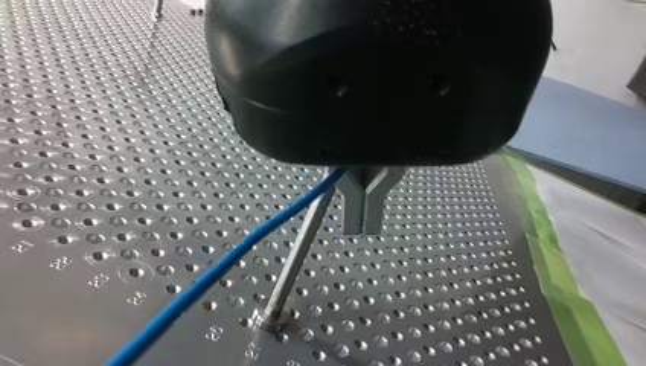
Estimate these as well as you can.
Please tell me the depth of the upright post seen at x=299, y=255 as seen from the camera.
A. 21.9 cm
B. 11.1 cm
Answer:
A
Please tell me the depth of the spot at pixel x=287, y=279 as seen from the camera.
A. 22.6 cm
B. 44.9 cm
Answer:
A
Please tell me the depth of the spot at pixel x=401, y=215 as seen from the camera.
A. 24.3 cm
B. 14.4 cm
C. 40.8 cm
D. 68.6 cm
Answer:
C
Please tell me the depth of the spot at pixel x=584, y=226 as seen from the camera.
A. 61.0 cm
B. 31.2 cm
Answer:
A
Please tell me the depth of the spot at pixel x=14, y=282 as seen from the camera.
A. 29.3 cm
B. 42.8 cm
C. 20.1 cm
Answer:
C
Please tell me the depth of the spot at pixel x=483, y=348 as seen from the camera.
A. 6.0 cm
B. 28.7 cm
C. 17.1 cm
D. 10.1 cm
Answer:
B
